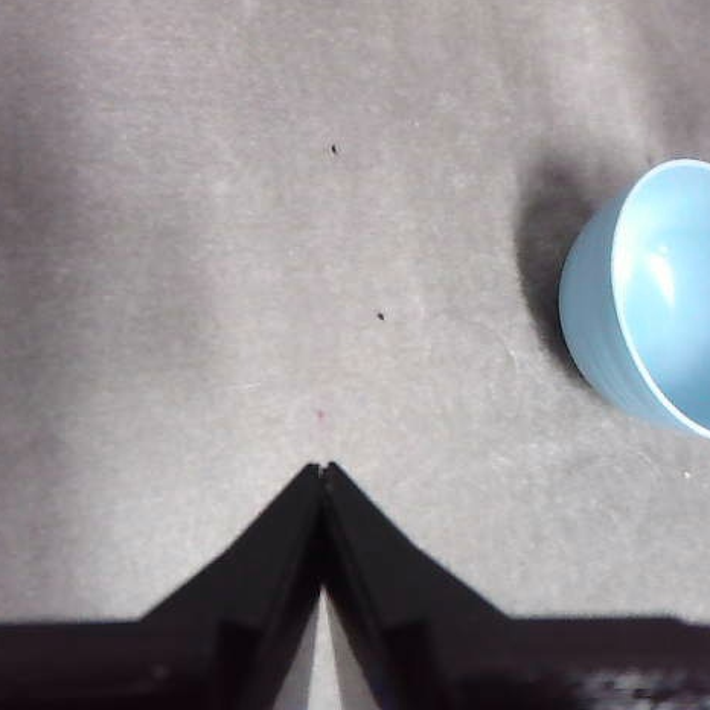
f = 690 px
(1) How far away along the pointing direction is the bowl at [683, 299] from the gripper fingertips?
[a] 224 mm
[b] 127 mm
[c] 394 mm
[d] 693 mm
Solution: a
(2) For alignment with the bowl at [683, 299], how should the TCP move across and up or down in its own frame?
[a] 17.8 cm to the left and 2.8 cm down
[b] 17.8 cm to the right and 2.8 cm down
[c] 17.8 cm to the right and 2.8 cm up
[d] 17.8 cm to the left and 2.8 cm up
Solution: b
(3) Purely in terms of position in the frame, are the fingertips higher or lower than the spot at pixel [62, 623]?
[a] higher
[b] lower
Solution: a
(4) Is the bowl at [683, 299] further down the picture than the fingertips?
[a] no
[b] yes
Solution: a
